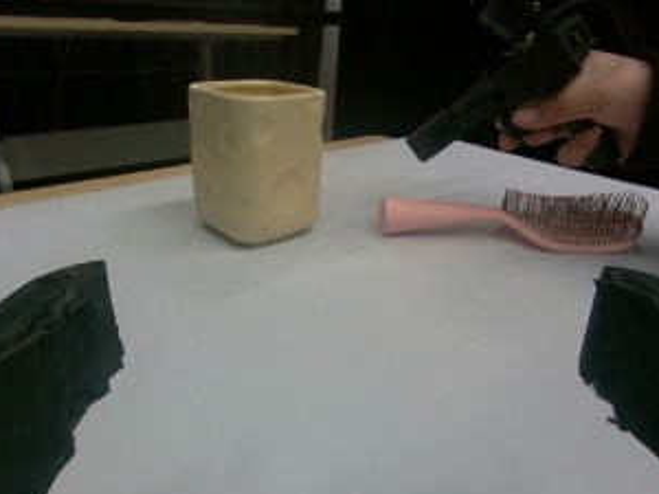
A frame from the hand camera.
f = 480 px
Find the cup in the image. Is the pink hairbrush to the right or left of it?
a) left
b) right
b

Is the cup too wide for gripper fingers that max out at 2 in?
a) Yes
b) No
a

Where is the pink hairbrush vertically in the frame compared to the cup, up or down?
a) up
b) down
b

